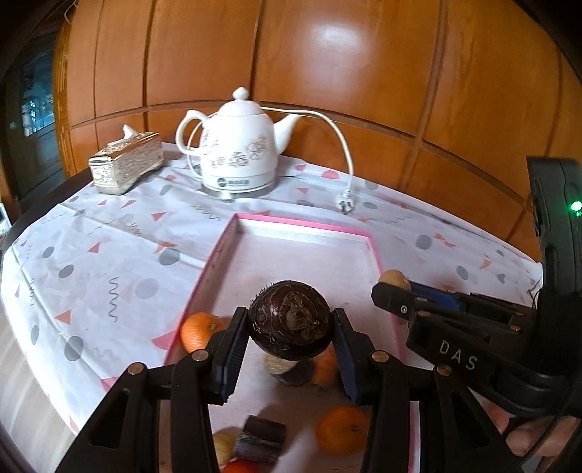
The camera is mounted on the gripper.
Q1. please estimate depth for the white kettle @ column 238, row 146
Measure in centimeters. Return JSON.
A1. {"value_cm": 32.0}

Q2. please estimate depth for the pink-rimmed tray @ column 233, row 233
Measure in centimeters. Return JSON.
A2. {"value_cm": 28.3}

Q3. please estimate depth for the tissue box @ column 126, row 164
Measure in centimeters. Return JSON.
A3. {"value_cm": 35.4}

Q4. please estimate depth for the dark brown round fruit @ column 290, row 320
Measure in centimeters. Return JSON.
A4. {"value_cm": 10.2}

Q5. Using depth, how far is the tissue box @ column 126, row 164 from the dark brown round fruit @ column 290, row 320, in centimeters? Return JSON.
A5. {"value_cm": 48.2}

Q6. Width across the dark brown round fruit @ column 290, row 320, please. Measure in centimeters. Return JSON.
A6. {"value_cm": 4.2}

